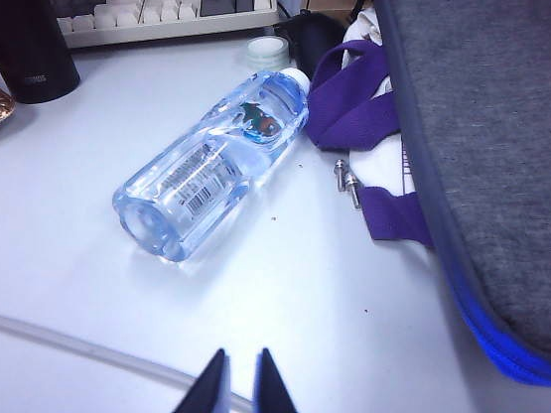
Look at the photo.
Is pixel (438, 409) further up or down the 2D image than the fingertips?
Down.
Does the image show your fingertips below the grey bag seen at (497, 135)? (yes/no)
Yes.
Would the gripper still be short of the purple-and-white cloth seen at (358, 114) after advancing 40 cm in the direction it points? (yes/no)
No.
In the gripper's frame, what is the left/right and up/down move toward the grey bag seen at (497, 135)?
11.5 cm to the right / 2.4 cm down.
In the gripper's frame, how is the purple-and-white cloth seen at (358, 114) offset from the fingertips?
5.5 cm to the right / 4.5 cm down / 22.1 cm forward.
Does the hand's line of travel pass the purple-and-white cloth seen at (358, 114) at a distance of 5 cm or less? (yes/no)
No.
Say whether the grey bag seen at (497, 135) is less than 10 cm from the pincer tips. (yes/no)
No.
